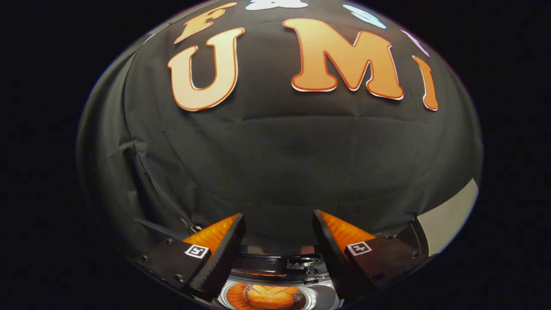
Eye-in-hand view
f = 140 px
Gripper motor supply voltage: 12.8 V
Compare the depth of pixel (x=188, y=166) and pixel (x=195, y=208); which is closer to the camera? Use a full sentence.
In the comparison between pixel (x=188, y=166) and pixel (x=195, y=208), the closer to the camera is pixel (x=188, y=166).
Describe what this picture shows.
A fisheye view shows two gripper fingers with square black-and-white markers in front of a dark cloth backdrop with large letters on it.
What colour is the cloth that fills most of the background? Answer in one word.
Black
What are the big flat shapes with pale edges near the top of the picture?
They are large letters fixed to the dark backdrop.
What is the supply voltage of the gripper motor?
The gripper motor supply voltage is 12.8 V.
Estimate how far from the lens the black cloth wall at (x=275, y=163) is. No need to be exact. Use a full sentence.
The black cloth wall at (x=275, y=163) lies at roughly 47 cm from the camera.
